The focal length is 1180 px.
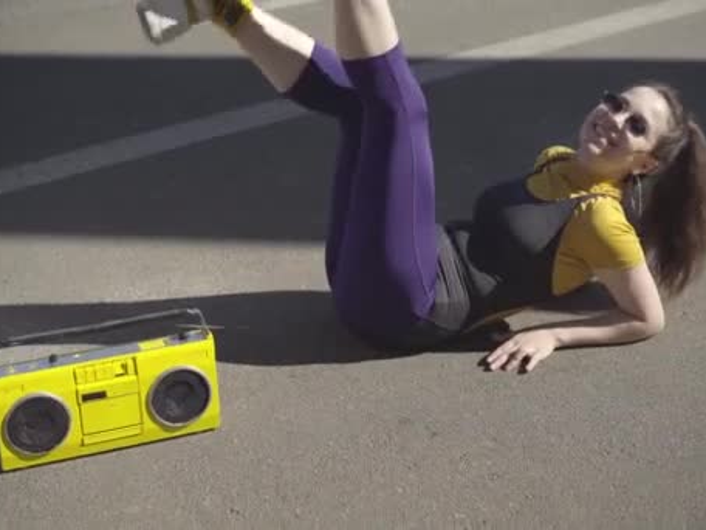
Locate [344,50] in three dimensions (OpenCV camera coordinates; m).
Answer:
(-0.02, -0.54, 3.00)

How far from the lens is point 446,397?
329cm

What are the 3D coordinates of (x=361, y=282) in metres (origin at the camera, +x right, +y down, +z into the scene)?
(0.02, 0.05, 3.25)

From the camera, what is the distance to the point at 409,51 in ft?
19.2

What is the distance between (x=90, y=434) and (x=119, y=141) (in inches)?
85.9

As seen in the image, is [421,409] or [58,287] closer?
[421,409]

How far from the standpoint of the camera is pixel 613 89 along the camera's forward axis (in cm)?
537

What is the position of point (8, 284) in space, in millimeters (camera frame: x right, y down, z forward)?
(-1126, 63, 3867)

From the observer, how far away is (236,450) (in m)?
3.06

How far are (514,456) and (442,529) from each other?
365 mm

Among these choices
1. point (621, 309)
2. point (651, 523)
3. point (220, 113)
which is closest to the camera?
point (651, 523)

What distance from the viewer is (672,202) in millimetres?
3377

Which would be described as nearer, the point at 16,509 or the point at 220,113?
the point at 16,509

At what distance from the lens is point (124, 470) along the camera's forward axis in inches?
117

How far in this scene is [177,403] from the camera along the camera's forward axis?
3.00 metres

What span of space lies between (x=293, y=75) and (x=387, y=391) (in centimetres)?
94

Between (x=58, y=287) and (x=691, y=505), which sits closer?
(x=691, y=505)

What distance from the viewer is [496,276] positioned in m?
3.36

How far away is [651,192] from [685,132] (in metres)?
0.21

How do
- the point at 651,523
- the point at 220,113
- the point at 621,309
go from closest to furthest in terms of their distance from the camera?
the point at 651,523 < the point at 621,309 < the point at 220,113

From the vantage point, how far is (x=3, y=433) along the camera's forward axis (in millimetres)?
2824

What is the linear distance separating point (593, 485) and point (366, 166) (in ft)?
3.32

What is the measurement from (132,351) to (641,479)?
131cm
